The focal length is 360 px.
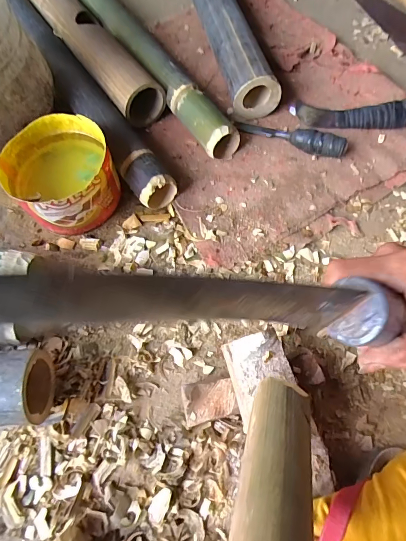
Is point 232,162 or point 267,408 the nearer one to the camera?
point 267,408

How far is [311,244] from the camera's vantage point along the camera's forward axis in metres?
0.524

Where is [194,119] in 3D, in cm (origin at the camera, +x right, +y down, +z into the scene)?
(-1.4, -24.6, 56.1)

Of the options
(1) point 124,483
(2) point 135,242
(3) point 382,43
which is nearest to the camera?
(1) point 124,483

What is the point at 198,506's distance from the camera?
40.5 cm

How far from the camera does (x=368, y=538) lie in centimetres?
30.6

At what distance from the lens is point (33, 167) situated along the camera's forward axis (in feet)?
1.792

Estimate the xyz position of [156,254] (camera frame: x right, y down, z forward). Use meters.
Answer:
(-0.068, -0.025, 0.526)

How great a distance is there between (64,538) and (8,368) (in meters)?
0.172

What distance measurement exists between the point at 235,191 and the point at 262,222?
2.76 inches

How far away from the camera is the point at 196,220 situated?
0.543m

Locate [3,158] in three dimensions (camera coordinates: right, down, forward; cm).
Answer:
(-28.3, -16.0, 49.8)

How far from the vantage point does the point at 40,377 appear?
40.4 cm

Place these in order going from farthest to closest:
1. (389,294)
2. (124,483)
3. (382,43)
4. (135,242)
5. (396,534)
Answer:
(382,43), (135,242), (124,483), (396,534), (389,294)

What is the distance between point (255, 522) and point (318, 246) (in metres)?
0.384

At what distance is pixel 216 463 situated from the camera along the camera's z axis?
0.421 metres

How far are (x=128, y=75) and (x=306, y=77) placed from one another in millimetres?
334

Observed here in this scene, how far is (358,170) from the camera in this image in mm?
562

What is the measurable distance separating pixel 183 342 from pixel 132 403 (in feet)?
0.311

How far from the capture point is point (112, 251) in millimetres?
530

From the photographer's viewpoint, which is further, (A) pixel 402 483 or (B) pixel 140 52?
(B) pixel 140 52

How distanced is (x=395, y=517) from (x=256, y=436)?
0.142 meters
